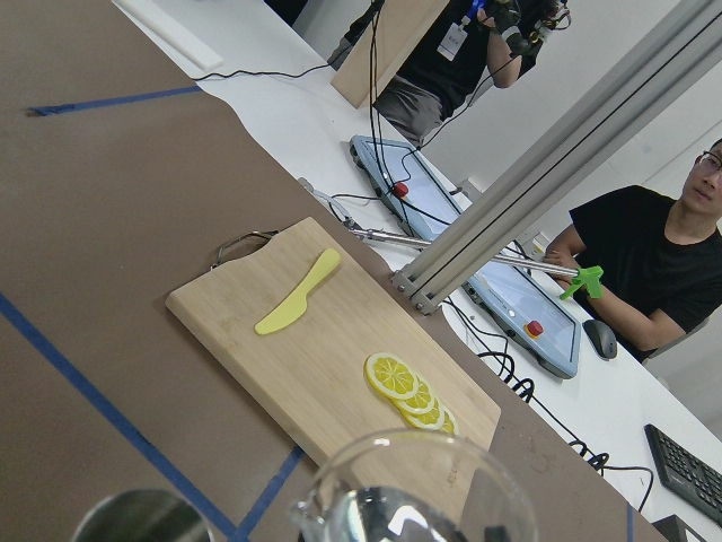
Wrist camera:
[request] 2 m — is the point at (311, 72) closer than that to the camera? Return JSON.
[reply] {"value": true}
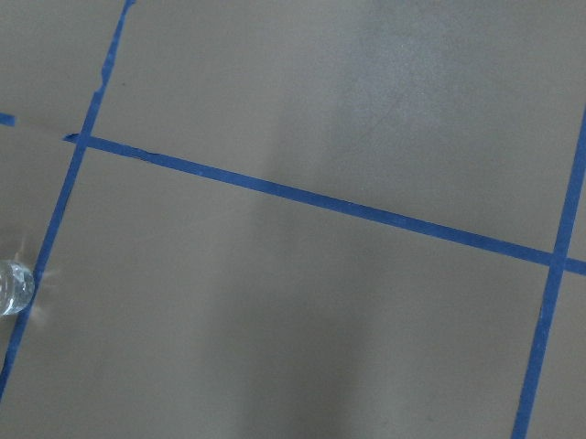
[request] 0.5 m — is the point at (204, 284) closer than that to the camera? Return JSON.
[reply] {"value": true}
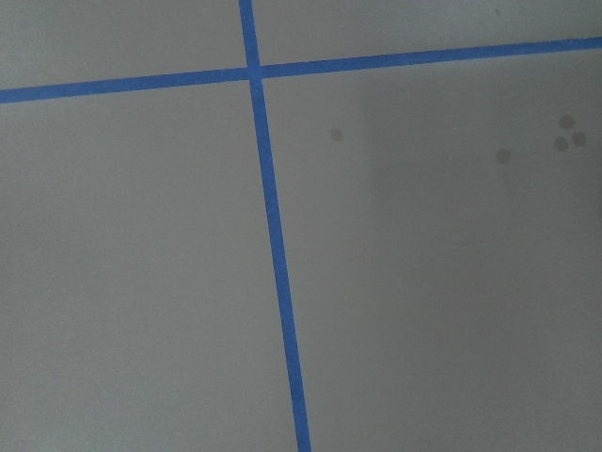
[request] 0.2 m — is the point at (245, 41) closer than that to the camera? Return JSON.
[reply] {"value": false}
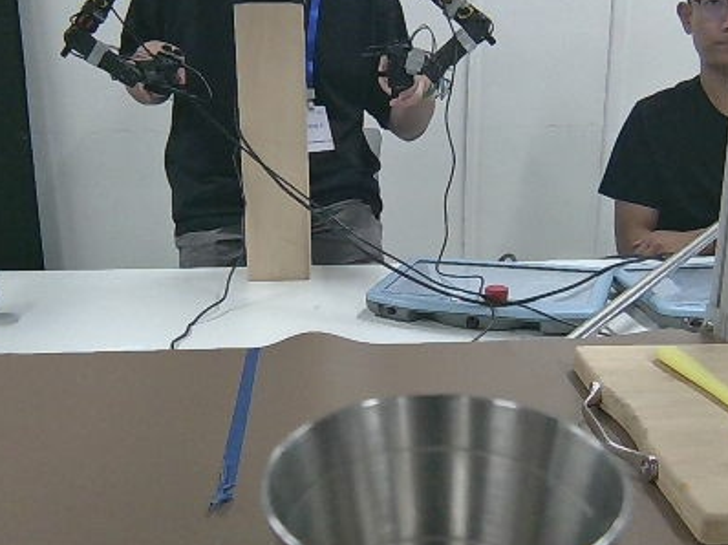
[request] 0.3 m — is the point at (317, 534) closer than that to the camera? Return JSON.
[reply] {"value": true}
